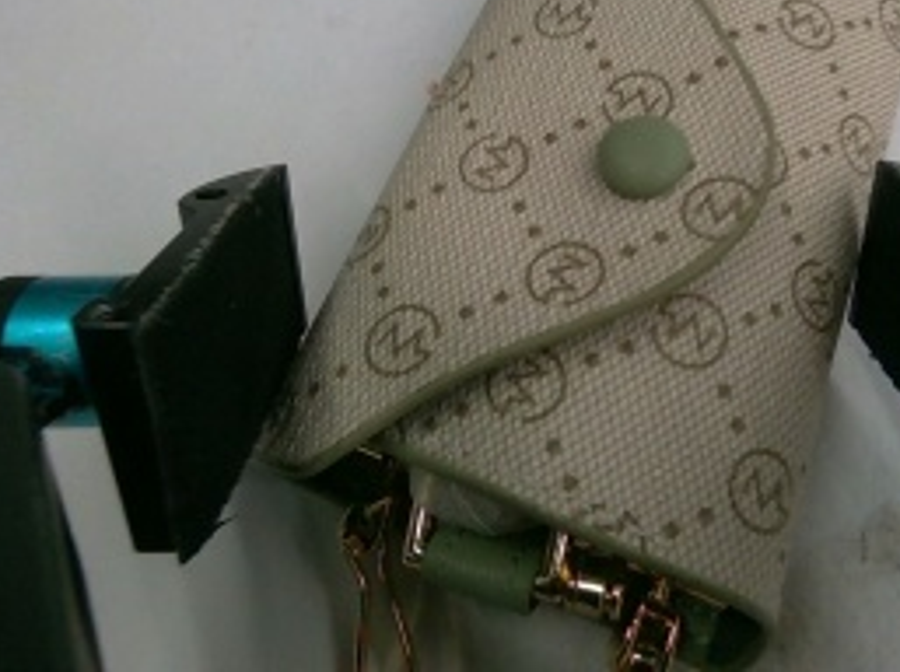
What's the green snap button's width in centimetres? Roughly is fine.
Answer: 1 cm
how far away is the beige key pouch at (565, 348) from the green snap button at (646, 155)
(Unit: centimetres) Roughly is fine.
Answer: 2 cm
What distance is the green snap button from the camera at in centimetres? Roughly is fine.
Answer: 8 cm
